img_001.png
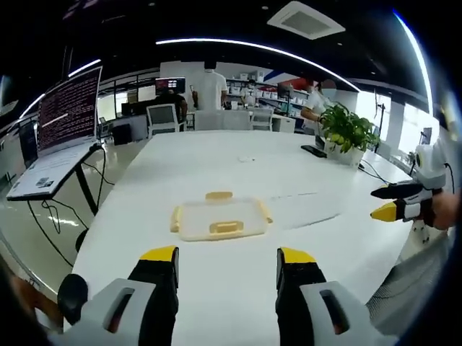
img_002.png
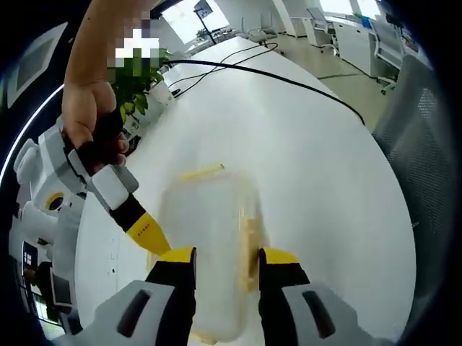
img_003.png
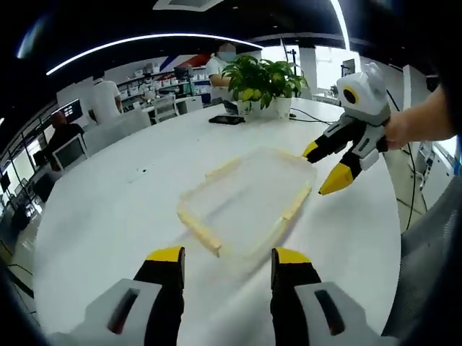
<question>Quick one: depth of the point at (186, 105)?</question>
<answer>Roughly 113.7 inches.</answer>
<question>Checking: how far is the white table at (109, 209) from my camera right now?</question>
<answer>The camera is 10.0 inches from the white table at (109, 209).</answer>
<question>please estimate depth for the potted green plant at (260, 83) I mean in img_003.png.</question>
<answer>Roughly 20.9 inches from the viewpoint.</answer>
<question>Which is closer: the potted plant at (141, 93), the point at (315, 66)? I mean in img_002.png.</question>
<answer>I'd say the potted plant at (141, 93).</answer>
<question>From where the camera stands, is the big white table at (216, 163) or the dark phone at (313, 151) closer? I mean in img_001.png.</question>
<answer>the big white table</answer>
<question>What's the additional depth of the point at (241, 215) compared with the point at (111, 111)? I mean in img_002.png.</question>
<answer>Estimated 3.1 inches.</answer>
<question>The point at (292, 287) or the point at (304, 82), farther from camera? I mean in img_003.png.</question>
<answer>That's the point at (304, 82).</answer>
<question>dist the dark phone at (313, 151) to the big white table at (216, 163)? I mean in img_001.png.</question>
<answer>I get 22.6 inches.</answer>
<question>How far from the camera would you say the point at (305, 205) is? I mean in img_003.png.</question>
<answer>Around 8.9 inches.</answer>
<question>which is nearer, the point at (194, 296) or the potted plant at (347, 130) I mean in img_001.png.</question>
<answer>The point at (194, 296) is closest.</answer>
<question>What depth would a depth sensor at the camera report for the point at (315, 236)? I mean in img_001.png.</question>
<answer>About 10.4 inches.</answer>
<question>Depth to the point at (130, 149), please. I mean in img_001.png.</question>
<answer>I'd estimate 121.6 inches.</answer>
